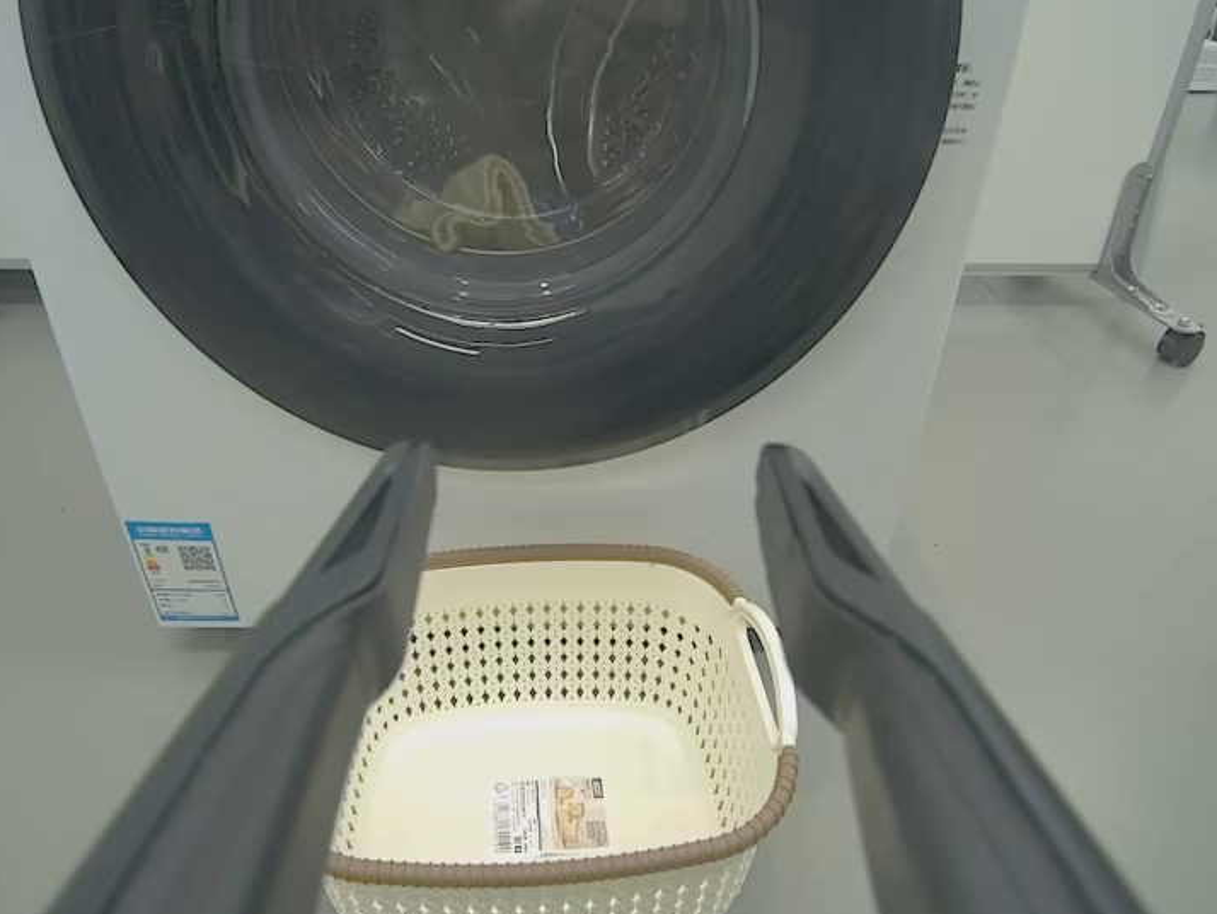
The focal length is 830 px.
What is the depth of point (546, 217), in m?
0.611
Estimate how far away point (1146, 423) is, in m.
1.019
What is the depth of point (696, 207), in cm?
51.3
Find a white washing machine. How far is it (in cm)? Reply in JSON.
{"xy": [461, 31], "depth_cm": 52.0}
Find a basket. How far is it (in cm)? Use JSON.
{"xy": [573, 764], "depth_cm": 60.4}
